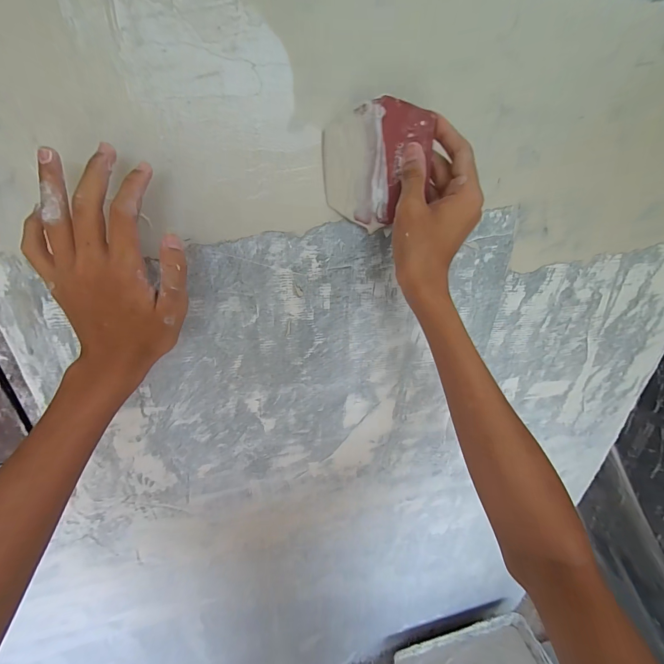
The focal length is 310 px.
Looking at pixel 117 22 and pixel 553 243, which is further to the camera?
pixel 553 243

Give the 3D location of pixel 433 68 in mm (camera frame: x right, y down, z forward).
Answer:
(90, -233, 269)

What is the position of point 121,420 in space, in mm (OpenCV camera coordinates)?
(-239, 100, 354)

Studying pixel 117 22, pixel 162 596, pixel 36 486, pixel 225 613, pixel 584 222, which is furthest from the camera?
pixel 225 613

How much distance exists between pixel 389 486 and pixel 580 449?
1.233 ft

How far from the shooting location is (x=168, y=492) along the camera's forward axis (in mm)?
414

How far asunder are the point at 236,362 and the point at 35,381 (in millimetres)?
192

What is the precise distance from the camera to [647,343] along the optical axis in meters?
0.48

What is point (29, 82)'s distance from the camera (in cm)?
21.6

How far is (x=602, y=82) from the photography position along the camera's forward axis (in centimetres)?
30.2

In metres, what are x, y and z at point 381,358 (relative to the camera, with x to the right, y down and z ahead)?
(0.063, 0.033, 0.396)

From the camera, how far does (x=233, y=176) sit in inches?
10.73

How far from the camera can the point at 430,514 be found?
0.57 m

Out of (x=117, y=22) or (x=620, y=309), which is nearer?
(x=117, y=22)

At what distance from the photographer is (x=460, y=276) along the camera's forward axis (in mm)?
366

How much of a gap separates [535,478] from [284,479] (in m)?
0.33

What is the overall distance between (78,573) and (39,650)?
0.20 meters

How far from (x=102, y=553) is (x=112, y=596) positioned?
10.7 cm

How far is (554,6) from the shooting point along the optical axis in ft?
0.86

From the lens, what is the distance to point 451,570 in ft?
2.25

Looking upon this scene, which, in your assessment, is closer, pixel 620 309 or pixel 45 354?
pixel 45 354

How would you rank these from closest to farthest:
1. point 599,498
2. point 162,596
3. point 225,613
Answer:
point 162,596 → point 225,613 → point 599,498

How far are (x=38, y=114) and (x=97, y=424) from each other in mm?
229
